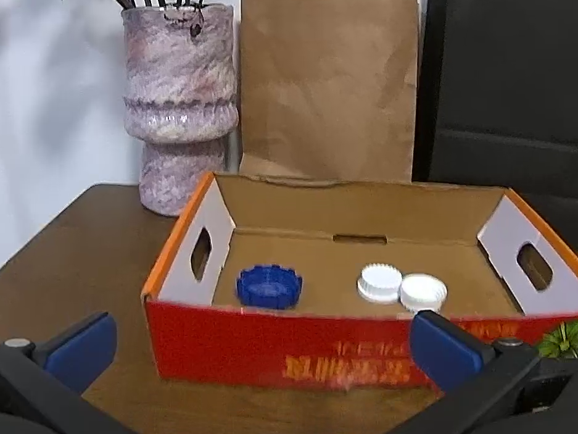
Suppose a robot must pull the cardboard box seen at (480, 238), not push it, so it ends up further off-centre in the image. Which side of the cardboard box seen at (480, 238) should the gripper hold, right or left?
right

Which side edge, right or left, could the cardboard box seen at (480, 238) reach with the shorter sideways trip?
right

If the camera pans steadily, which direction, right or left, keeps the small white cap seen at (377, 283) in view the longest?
right

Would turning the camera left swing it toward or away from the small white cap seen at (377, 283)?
away from

